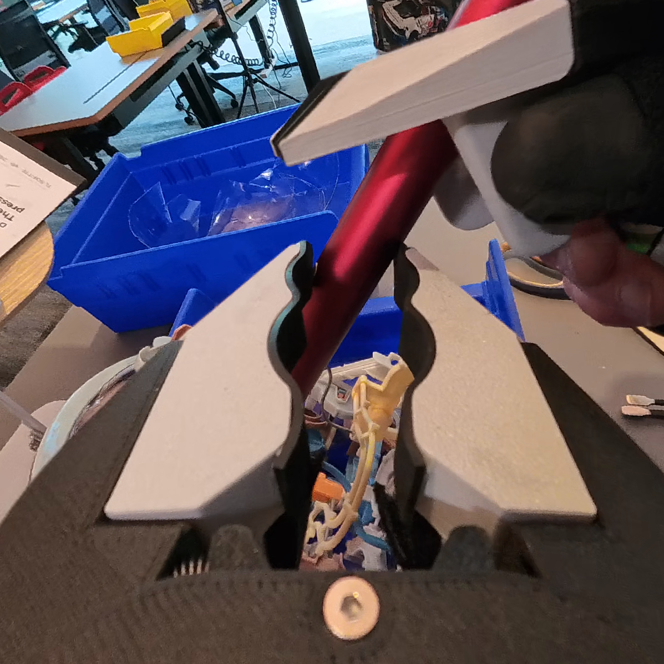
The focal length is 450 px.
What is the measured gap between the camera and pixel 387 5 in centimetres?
145.2

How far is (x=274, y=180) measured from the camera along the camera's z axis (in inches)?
19.30

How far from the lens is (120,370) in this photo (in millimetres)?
317

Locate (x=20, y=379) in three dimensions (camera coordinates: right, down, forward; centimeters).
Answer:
(-31.7, 4.4, 48.3)

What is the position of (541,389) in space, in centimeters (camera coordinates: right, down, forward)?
(3.9, 1.0, 8.1)

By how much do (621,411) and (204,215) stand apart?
1.585ft

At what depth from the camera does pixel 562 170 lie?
91 millimetres

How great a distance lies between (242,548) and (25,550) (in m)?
0.028

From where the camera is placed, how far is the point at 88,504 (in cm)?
6.8

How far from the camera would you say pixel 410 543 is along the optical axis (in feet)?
0.603

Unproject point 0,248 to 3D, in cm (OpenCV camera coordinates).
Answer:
(-19.8, -5.3, 27.8)

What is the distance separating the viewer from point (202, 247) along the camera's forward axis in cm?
36.6

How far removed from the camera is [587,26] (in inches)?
3.18

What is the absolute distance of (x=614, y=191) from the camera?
0.093m
